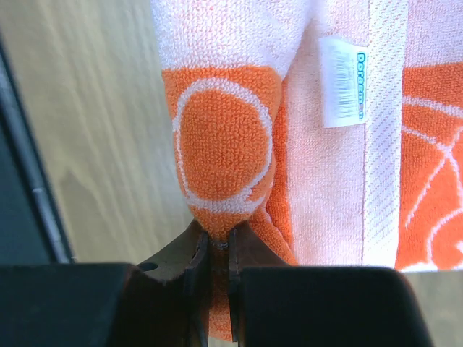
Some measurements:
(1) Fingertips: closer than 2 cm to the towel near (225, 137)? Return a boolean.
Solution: False
